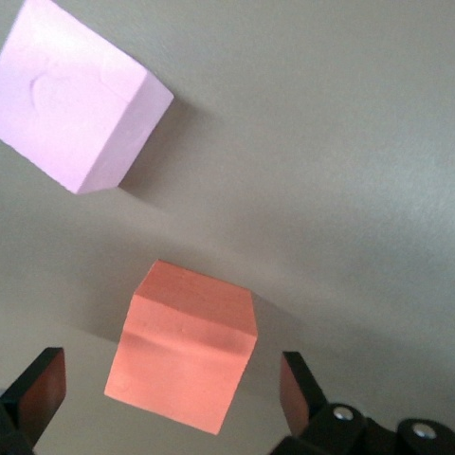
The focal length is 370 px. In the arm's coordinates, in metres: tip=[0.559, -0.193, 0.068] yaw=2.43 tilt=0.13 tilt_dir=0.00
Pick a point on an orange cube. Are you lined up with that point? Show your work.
Orange cube: at (185, 346)
Where the gripper would land: (177, 355)
Error right in the image: about 0.003 m
Error up in the image: about 0.005 m
Image right, in the arm's axes = (cos(yaw), sin(yaw)) = (cos(2.43), sin(2.43)) = (-0.757, 0.653)
Image up, in the arm's axes = (-sin(yaw), cos(yaw)) = (-0.653, -0.757)
Move = error right * image right + error up * image up = 0.003 * (-0.757, 0.653) + 0.005 * (-0.653, -0.757) = (-0.006, -0.002) m
Goal = tip + move = (0.559, -0.193) + (-0.006, -0.002) = (0.553, -0.195) m
Distance to move = sqrt((-0.006)^2 + (-0.002)^2) = 0.006 m
Lined up (within 0.02 m)? 0.006 < 0.02, so yes
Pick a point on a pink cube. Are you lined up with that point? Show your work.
Pink cube: at (71, 96)
Where the gripper would land: (177, 355)
Error right in the image: about -0.041 m
Error up in the image: about 0.121 m
Image right, in the arm's axes = (cos(yaw), sin(yaw)) = (cos(2.43), sin(2.43)) = (-0.757, 0.653)
Image up, in the arm's axes = (-sin(yaw), cos(yaw)) = (-0.653, -0.757)
Move = error right * image right + error up * image up = -0.041 * (-0.757, 0.653) + 0.121 * (-0.653, -0.757) = (-0.048, -0.118) m
Goal = tip + move = (0.559, -0.193) + (-0.048, -0.118) = (0.511, -0.311) m
Distance to move = sqrt((-0.048)^2 + (-0.118)^2) = 0.127 m
Lined up (within 0.02 m)? 0.127 >= 0.02, so no
